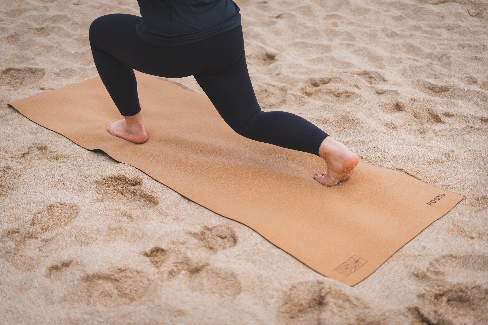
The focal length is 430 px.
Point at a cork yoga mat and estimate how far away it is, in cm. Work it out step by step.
Pixel: (253, 178)
Endpoints: (21, 100), (414, 236)
Apparent size = sqrt((414 - 21)^2 + (236 - 100)^2) = 416 px
True size ≈ 160.0 cm
Distance from the camera = focal length * true size / apparent size = 430 * 160.0 / 416 = 165.4 cm
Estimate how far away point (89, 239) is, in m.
1.417
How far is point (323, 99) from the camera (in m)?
2.236
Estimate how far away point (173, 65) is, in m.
1.453
